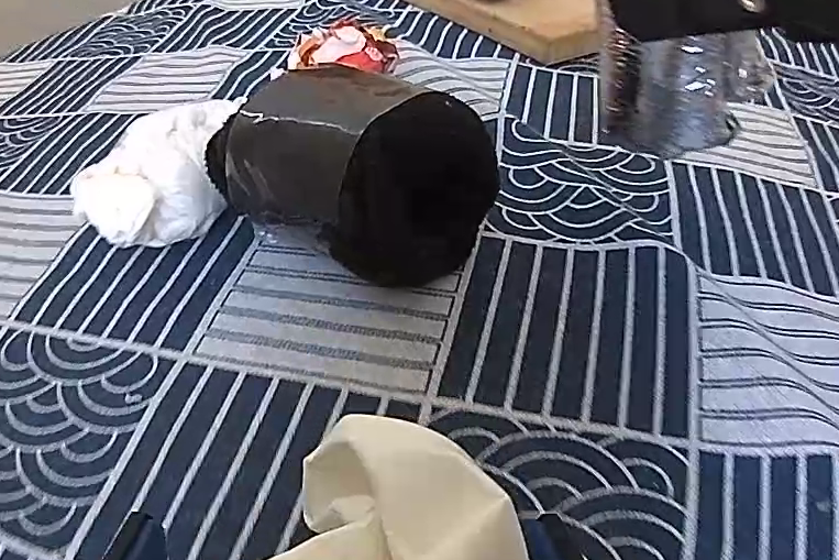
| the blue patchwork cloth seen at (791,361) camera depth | 177 millimetres |
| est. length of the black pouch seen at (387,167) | 83 millimetres |
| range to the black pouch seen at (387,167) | 178 millimetres |
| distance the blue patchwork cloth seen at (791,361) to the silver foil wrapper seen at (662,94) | 92 millimetres |
